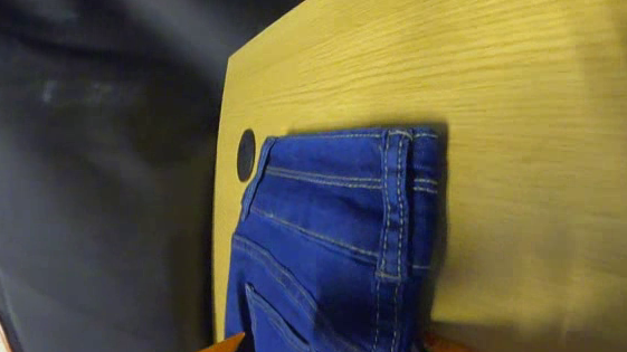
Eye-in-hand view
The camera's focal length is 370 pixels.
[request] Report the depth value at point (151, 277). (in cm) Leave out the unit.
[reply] 44.6
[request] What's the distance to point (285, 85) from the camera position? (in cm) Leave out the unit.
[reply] 29.0
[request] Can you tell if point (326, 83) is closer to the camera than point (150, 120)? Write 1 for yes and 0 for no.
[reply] 1
